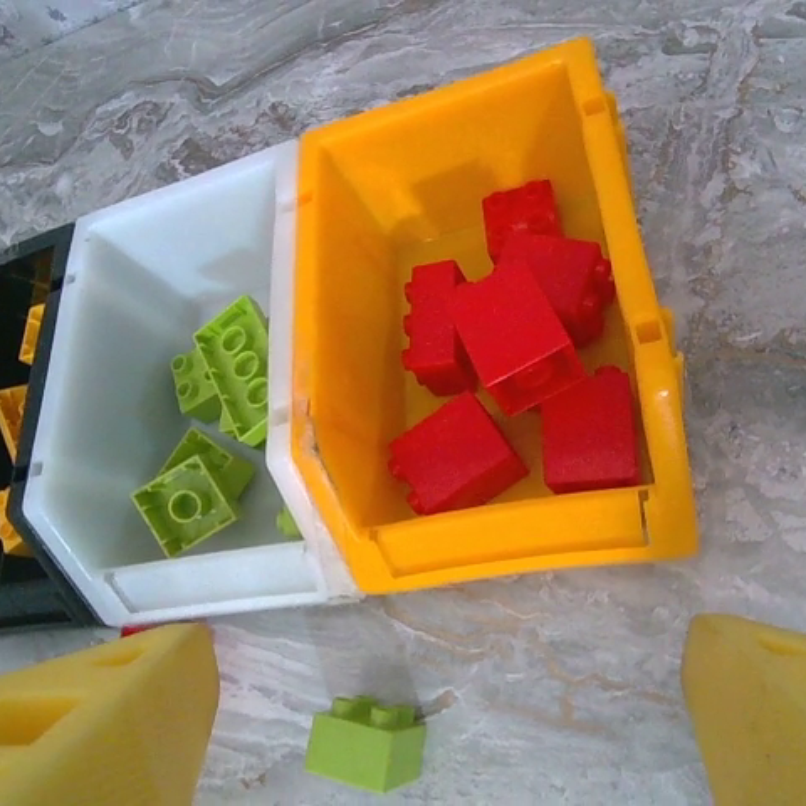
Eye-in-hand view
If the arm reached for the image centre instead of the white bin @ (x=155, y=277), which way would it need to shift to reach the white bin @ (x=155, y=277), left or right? left
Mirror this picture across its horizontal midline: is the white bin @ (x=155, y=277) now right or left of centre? left
